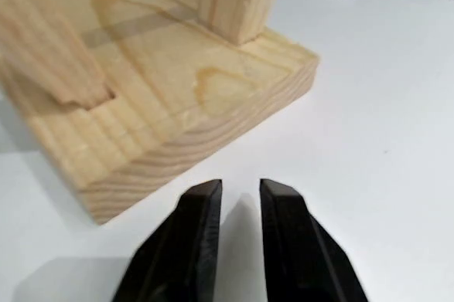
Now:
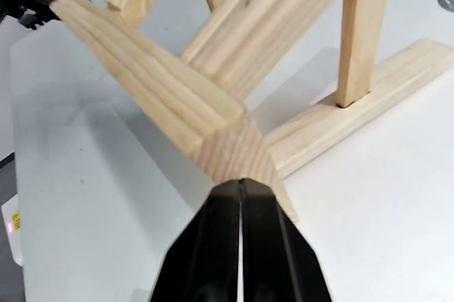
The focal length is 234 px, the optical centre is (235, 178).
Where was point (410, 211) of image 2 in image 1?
[275, 154]
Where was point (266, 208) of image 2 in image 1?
on the gripper
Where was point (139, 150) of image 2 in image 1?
out of view
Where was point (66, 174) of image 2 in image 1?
out of view
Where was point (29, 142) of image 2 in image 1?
out of view
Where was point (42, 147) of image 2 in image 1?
out of view
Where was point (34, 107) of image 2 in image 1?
out of view
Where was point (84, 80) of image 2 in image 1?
out of view
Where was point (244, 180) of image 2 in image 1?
on the gripper
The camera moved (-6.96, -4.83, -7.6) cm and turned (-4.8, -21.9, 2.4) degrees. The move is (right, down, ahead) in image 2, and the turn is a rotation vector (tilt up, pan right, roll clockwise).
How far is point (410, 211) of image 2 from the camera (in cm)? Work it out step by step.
In image 1: (275, 154)
Lens distortion: small
Without the rotation = (275, 154) rotated by (4.8, 21.9, -2.4) degrees = (379, 124)
Disparity in y = 124 − 211 = -87 px
Pixels from centre = 124 − 178 = -54 px
Depth = (focal length × move down − pixels from centre × move ahead) ÷ disparity = (234 × (-4.83) − (-54) × (-7.6)) ÷ (-87) = (-1130.22 − 410.4) ÷ (-87) = -1540.62 ÷ (-87) = 17.7 cm
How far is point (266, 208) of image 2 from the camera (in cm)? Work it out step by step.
In image 1: it moves with the camera, so can't triangulate
Depth ≈ 7.5 cm
